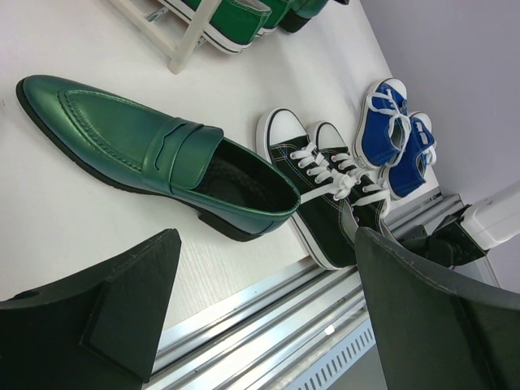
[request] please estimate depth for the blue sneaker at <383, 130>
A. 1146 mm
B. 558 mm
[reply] B
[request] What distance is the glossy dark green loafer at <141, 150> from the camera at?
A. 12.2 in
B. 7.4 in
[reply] A
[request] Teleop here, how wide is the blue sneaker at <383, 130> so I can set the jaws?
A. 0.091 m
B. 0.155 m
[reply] A
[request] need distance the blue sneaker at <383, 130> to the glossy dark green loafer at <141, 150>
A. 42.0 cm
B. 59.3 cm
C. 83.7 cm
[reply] A
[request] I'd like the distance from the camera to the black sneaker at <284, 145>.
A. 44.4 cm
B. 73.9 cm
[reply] A
